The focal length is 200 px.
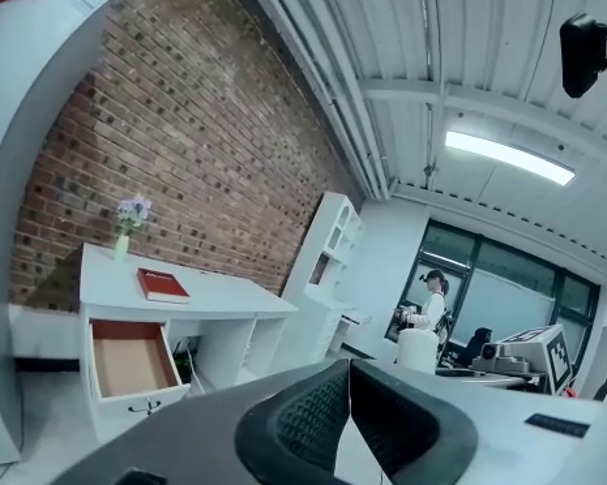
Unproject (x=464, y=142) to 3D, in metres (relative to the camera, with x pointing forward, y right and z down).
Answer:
(1.340, 1.398, -0.975)

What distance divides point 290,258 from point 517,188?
3221mm

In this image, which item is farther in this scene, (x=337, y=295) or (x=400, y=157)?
(x=337, y=295)

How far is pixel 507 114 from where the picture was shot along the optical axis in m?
0.94

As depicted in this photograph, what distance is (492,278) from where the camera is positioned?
94.30 inches

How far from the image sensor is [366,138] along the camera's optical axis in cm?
212.6

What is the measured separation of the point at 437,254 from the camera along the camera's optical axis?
2966 mm

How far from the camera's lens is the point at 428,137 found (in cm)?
198.5

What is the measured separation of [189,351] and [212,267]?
0.69 m

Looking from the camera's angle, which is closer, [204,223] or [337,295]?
[204,223]

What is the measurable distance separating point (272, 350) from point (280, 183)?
4.944ft

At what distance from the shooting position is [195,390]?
3.771ft

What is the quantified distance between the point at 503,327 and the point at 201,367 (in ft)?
13.99

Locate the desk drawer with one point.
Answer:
(128, 357)

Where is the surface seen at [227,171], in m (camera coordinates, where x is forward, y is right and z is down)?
(1.434, -0.564, -0.522)

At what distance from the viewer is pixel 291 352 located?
6.595ft

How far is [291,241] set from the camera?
227.4 cm

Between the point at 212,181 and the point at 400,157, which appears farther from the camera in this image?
the point at 400,157
